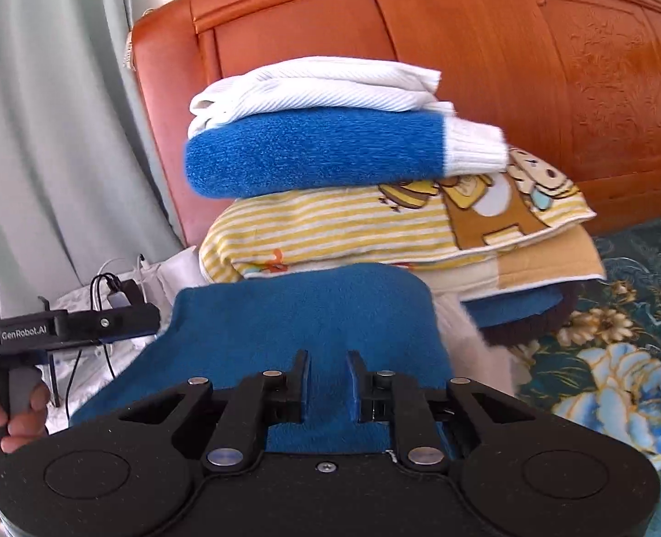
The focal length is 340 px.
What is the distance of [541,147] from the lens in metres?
0.463

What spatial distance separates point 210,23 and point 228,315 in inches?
19.34

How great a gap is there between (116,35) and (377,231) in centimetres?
70.6

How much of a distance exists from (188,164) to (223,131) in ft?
0.150

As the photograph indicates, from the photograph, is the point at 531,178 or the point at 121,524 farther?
the point at 531,178

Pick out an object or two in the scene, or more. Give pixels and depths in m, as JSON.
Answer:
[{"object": "folded blue fleece", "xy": [304, 329], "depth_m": 0.202}]

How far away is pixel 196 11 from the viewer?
42.1 cm

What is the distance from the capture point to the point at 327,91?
26.5 centimetres

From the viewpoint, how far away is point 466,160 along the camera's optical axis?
25.9 centimetres

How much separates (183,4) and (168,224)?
1.605 feet

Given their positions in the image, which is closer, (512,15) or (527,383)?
(527,383)

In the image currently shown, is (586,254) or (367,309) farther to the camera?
(586,254)

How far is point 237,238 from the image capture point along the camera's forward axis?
288 millimetres

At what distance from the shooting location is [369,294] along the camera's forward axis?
0.207m

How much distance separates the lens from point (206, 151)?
11.35 inches

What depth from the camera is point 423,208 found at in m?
0.281

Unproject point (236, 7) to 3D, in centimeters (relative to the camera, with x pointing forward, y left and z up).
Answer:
(41.9, 15.1, 42.4)

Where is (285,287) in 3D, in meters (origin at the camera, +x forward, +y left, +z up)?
(0.236, 0.031, -0.013)
